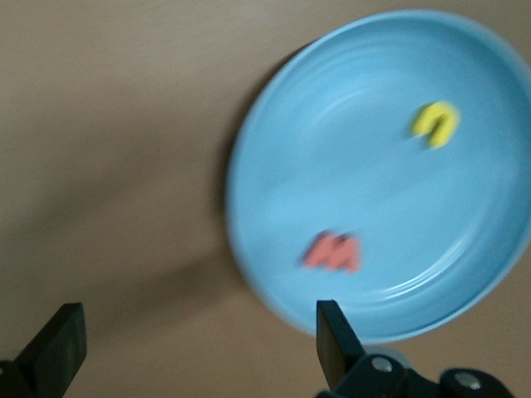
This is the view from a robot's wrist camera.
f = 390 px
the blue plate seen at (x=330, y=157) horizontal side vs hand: Right
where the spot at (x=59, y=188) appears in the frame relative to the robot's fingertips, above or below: Above
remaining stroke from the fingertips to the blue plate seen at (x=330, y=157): 7.9 centimeters
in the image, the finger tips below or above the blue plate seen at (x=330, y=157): Below
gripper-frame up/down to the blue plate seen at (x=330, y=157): Up 5.5 centimeters
